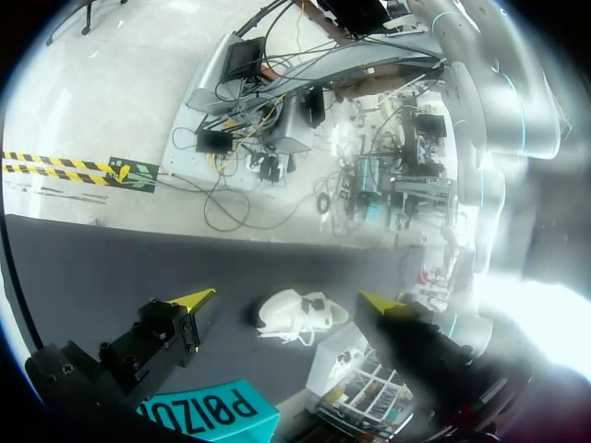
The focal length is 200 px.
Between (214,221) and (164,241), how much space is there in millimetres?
853

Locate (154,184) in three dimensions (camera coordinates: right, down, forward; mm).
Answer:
(-698, -206, 827)

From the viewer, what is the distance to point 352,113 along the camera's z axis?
82.51 inches

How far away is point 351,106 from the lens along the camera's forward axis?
2.075 meters

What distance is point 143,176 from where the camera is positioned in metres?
0.777

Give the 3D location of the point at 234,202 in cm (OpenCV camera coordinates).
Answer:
(-33.8, -13.1, 116.8)

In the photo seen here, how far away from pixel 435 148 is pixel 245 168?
2.296m

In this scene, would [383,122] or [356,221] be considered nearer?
[356,221]

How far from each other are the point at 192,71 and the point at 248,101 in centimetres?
44.6

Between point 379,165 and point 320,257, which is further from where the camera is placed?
point 379,165

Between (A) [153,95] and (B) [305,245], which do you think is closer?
(B) [305,245]

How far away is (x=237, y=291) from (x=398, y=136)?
10.178 feet

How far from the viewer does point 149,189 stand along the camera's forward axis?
81.0 cm

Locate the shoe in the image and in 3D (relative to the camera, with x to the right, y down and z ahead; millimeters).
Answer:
[301, 319], at (28, 217, 402)

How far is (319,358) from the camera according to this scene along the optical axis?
660mm

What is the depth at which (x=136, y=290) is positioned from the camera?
239 millimetres

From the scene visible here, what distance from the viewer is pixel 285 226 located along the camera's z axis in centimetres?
150.7

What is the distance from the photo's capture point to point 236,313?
1.277 feet
